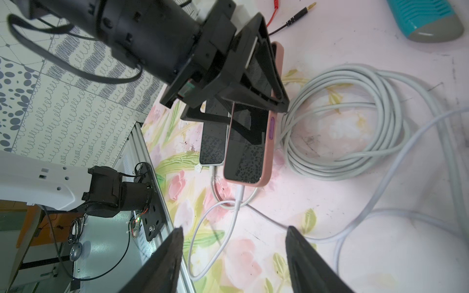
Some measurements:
the teal charger located at 419,25 depth from viewpoint (meters): 0.163
gap fingertips the phone located at 251,132 (meters): 0.107
lateral correction for the teal charger located at 419,25 (meters; positive means right): 0.185
